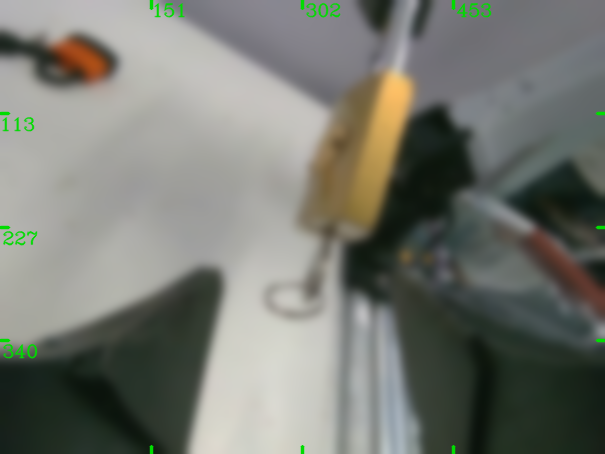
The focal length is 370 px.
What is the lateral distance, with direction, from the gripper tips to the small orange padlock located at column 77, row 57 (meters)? left: 0.211 metres
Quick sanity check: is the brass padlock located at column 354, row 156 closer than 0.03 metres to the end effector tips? no
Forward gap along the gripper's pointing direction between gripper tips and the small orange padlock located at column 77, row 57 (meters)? about 0.254 metres
